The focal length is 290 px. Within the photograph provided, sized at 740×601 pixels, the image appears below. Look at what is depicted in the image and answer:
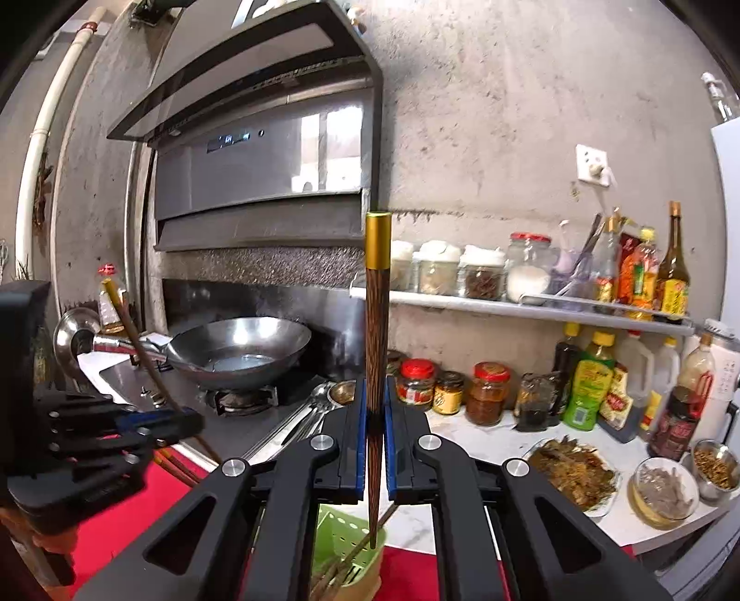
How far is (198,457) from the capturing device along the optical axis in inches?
16.19

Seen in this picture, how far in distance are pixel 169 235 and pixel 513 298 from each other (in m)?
1.129

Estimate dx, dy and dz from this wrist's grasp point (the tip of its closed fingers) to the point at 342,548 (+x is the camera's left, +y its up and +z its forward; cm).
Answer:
(3.8, -23.8, 12.1)

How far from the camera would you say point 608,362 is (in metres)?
0.471

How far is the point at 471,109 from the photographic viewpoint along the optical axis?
1.660 ft

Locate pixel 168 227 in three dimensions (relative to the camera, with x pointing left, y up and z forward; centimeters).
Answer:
(78.1, 33.8, 84.3)

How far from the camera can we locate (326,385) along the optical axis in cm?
70.0

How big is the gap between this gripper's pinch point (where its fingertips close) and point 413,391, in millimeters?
526

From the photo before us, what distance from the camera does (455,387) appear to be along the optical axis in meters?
0.619

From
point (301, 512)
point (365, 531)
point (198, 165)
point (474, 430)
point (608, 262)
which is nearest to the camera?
point (301, 512)

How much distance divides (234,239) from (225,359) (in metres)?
0.344

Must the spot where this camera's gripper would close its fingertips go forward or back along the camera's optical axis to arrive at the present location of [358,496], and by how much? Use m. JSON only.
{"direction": "back", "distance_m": 0.065}

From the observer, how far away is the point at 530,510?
0.157 ft

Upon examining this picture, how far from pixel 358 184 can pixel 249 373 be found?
0.454m

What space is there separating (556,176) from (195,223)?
1.052m

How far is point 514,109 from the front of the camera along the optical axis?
0.472 m

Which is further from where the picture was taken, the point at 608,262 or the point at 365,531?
the point at 608,262

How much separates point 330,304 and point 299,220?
0.757ft

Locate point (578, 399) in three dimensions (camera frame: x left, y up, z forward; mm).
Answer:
(-480, -197, 521)

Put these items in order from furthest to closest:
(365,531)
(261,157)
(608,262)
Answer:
(261,157), (608,262), (365,531)

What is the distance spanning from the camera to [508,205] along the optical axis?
1.783ft

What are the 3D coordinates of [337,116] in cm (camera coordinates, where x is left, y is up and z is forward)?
(8.3, 46.6, 54.6)

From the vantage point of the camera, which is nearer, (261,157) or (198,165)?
(261,157)

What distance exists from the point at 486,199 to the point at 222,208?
2.420 ft

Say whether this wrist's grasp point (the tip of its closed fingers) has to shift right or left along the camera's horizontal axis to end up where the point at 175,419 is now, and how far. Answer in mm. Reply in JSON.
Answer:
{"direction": "left", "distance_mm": 128}

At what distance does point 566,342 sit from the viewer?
539 mm
